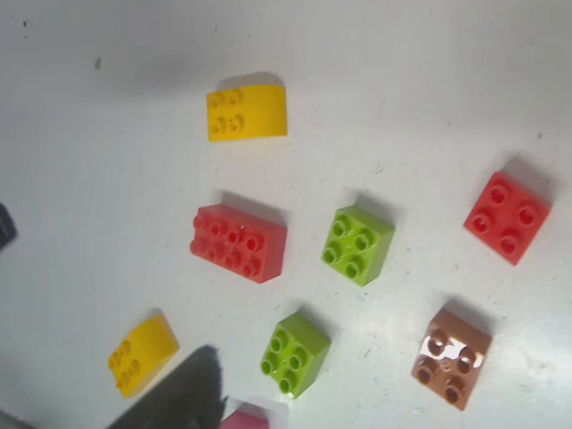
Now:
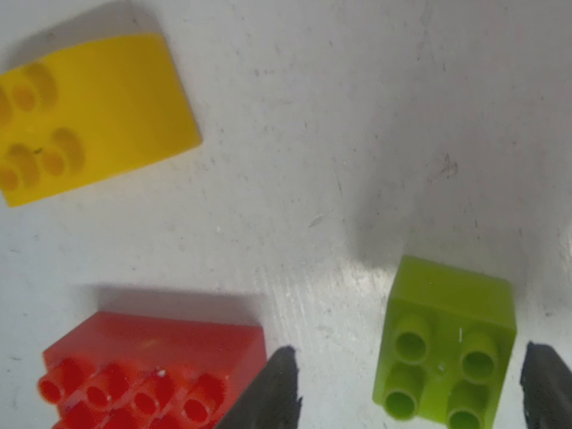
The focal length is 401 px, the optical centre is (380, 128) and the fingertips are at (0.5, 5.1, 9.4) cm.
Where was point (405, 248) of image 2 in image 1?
[355, 201]
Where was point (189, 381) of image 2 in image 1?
[250, 234]
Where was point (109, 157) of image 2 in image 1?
[251, 129]
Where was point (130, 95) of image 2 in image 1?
[266, 108]
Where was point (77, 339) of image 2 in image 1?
[211, 208]
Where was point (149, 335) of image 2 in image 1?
[239, 215]
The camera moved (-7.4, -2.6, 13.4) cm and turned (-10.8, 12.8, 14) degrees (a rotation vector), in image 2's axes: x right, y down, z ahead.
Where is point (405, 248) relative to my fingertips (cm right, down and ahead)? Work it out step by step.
Match in image 1: (355, 201)
Lens distortion: small
Corrected for the turn = (355, 201) rotated by (10.8, -12.8, -14) degrees = (274, 141)
Parallax in x = 274 - 405 = -131 px
Pixels from centre = 274 - 380 = -106 px
Depth = (focal length * move right - pixels from centre * move ahead) / parallax = (401 * (-7.4) - (-106) * 13.4) / (-131) = (-2967.4 - (-1420.4)) / (-131) = -1547 / (-131) = 11.8 cm
Right of the camera: about 0.7 cm
Down from the camera: about 3.3 cm
Offset = (right, down, depth) - fingertips = (0.7, 3.3, 11.8) - (0.5, 5.1, 9.4) = (0.2, -1.8, 2.4) cm
Would closing now pinch that exact spot? no
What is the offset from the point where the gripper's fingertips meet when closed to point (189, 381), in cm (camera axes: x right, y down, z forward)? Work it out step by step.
Match in image 1: (250, 234)
Lens distortion: small
Corrected for the turn = (250, 234) rotated by (10.8, -12.8, -14) degrees = (173, 204)
Parallax in y = 204 - 381 = -177 px
Pixels from centre = 204 - 128 = 76 px
Depth = (focal length * move down - pixels from centre * move ahead) / parallax = (401 * (-2.6) - 76 * 13.4) / (-177) = (-1042.6 - 1018.4) / (-177) = -2061 / (-177) = 11.6 cm
Right of the camera: about -5.6 cm
Down from the camera: about 6.9 cm
Offset = (right, down, depth) - fingertips = (-5.6, 6.9, 11.6) - (0.5, 5.1, 9.4) = (-6.1, 1.8, 2.2) cm
Would closing now pinch that exact spot? no
